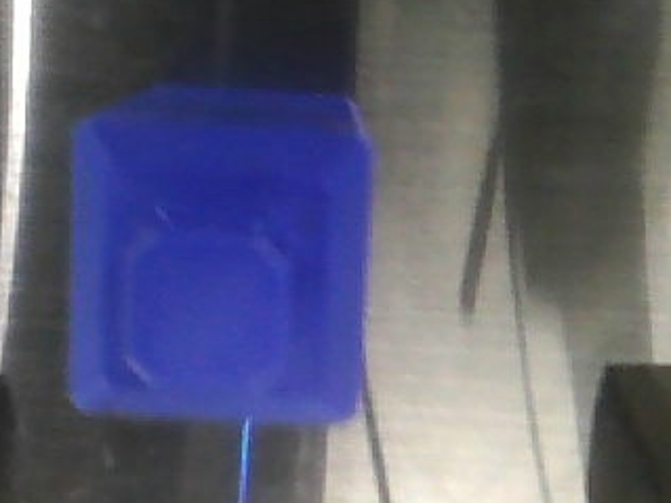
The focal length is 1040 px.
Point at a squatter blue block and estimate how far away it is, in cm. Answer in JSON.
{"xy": [217, 198], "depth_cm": 15.7}
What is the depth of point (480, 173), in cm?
22.3
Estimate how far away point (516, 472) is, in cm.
23.0
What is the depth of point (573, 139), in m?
0.221
